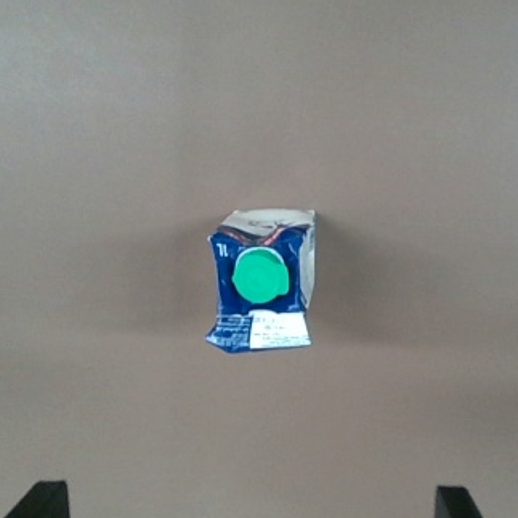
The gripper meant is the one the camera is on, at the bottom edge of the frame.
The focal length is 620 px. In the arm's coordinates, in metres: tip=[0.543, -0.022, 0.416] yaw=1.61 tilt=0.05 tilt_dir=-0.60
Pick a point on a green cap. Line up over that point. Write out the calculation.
Green cap: pixel (260, 279)
Going straight down, the gripper lands at: (289, 313)
Error right in the image ~ -0.017 m
Error up in the image ~ 0.022 m
Image right, in the arm's axes = (cos(yaw), sin(yaw)) = (cos(1.61), sin(1.61)) = (-0.039, 0.999)
Image up, in the arm's axes = (-sin(yaw), cos(yaw)) = (-0.999, -0.039)
Move = error right * image right + error up * image up = -0.017 * (-0.039, 0.999) + 0.022 * (-0.999, -0.039) = (-0.021, -0.018) m
New position = tip + move = (0.543, -0.022) + (-0.021, -0.018) = (0.522, -0.040) m
Distance to move = sqrt((-0.021)**2 + (-0.018)**2) = 0.028 m
Lined up to begin with (within 0.02 m)? 0.028 >= 0.02, so no
